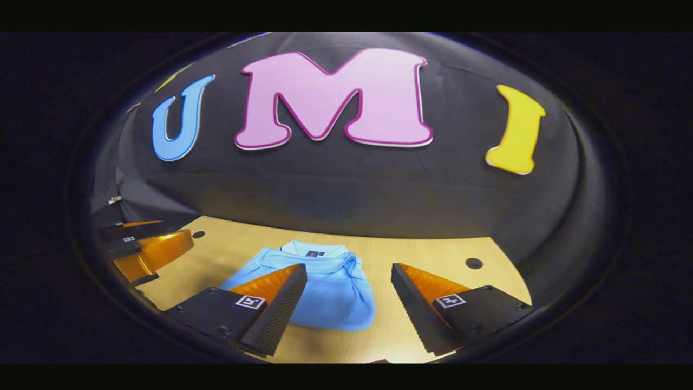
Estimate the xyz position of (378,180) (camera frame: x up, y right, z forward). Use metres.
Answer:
(0.071, 0.072, 0.338)

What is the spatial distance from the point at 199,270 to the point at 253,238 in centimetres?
22.6

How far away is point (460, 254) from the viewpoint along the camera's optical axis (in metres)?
0.399

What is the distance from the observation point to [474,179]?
29.3 centimetres

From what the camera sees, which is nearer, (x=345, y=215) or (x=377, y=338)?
(x=377, y=338)

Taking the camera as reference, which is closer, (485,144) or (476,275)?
(485,144)

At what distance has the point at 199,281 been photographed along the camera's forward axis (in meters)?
0.310

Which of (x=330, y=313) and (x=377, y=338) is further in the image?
(x=330, y=313)

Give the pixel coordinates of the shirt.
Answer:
(330, 290)

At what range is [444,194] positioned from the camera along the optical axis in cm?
33.5

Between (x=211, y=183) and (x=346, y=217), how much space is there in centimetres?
41.4

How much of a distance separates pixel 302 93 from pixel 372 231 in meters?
0.391

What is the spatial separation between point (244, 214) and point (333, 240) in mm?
294

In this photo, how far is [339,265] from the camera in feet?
1.234

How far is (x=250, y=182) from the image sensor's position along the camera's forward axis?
39.5cm

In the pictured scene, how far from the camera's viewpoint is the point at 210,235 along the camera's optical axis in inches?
20.44

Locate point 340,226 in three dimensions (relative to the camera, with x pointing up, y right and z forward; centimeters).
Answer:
(-4.0, -0.3, 45.7)

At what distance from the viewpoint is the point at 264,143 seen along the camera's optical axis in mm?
307
